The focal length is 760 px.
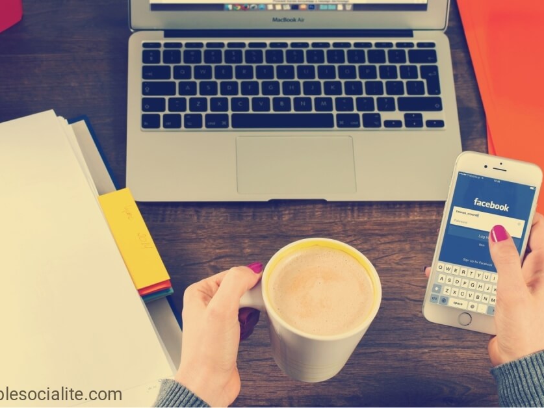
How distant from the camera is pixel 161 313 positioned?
870 millimetres

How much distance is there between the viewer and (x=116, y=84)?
104 centimetres

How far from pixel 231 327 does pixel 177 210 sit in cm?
24

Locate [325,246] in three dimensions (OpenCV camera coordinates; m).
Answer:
(0.05, 0.04, 0.75)

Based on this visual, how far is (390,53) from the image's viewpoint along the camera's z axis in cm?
104

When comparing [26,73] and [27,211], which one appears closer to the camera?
[27,211]

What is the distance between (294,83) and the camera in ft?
3.32

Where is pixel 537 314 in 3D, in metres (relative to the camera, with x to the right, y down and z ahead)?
(0.27, 0.11, 0.79)

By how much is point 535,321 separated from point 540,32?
0.49 m

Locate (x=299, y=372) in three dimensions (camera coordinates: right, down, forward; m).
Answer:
(0.03, 0.18, 0.81)

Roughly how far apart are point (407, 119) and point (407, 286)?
0.72 ft

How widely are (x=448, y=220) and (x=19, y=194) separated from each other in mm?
497

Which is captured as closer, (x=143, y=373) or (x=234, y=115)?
(x=143, y=373)

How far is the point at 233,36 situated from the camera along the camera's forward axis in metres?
1.05

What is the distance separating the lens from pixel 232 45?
3.37 ft

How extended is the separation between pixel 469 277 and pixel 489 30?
1.32 feet

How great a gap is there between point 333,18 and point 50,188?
439 millimetres

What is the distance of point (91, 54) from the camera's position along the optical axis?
1061 mm

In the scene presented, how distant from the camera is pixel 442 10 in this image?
3.41ft

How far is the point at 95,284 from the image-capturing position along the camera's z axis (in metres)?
0.83

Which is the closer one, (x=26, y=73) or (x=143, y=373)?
(x=143, y=373)
